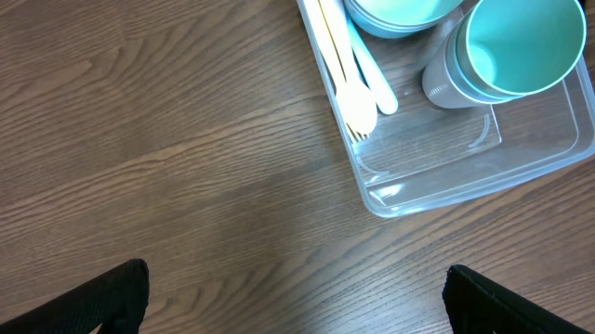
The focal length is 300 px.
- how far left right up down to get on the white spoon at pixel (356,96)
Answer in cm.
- Right by 6 cm; up by 0 cm
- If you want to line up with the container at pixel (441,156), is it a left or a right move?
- Right
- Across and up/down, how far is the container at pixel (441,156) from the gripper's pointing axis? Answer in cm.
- Right by 15 cm; down by 6 cm
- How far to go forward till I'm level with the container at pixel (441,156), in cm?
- 22 cm
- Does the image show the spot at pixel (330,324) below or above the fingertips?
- Below
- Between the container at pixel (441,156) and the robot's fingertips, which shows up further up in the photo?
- The container at pixel (441,156)
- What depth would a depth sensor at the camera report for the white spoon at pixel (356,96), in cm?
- 31 cm
